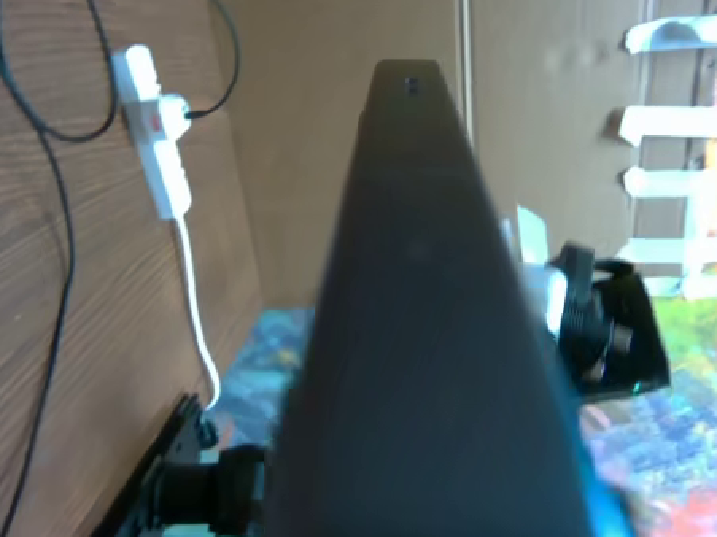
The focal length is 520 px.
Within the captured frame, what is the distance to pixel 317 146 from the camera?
0.96 m

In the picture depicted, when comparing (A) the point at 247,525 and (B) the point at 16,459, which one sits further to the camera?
(A) the point at 247,525

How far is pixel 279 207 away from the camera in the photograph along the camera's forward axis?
101.5cm

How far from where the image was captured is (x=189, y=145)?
78.5 centimetres

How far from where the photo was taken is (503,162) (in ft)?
3.11

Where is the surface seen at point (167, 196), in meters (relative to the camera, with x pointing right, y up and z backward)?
(-0.242, 0.092, -0.659)

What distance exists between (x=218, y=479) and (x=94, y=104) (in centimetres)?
41.3

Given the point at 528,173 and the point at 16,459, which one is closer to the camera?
the point at 16,459

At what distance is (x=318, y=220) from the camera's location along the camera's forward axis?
3.329 feet

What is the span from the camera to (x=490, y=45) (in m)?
0.88

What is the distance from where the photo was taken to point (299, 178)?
3.245 feet

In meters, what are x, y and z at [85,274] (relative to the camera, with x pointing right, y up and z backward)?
(-0.270, -0.006, -0.512)

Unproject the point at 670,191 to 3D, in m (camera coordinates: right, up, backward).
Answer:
(0.583, 0.144, -0.951)

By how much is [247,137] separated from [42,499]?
0.70m

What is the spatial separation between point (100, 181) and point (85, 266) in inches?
3.83

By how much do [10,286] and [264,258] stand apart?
2.116 ft

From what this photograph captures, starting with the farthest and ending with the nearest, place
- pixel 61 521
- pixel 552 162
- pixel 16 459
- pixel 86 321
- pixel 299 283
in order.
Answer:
pixel 299 283 > pixel 552 162 > pixel 86 321 > pixel 61 521 > pixel 16 459

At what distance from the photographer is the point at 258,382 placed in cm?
114.9

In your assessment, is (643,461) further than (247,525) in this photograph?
Yes

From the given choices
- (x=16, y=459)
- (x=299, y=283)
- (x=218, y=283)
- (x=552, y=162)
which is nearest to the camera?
(x=16, y=459)

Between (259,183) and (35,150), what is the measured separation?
21.84 inches

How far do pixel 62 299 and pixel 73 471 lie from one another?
15.8 centimetres

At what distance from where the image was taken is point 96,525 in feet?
1.63
